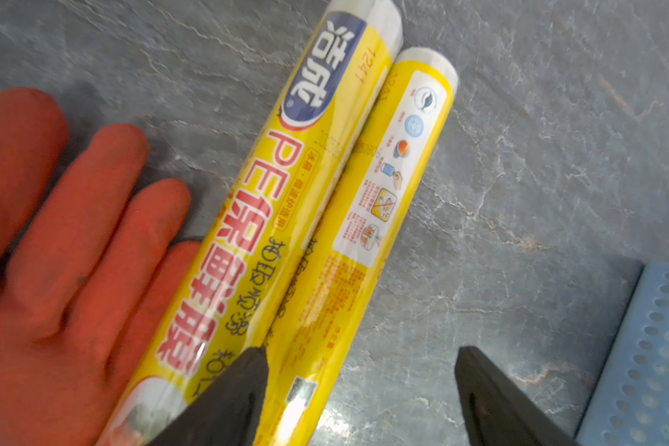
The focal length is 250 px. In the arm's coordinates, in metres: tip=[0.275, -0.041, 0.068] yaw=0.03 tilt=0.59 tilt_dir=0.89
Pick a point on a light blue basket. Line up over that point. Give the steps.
Light blue basket: pixel (651, 405)
Spot straight below the gripper: (342, 342)
Error right in the picture ≈ 0.281 m
Error up in the picture ≈ -0.107 m
Picture right, in the arm's axes = (cos(yaw), sin(yaw)) = (cos(0.03), sin(0.03)) = (1.000, 0.030)
Picture up, in the arm's axes = (-sin(yaw), cos(yaw)) = (-0.030, 1.000)
Move = error right * picture right + error up * picture up = 0.281 * (1.000, 0.030) + (-0.107) * (-0.030, 1.000) = (0.284, -0.099) m
New position = tip + move = (0.275, -0.041) + (0.284, -0.099) = (0.559, -0.140) m
Distance to move = sqrt(0.284^2 + (-0.099)^2) = 0.301 m
Lined up to begin with (within 0.02 m)? 0.301 >= 0.02, so no
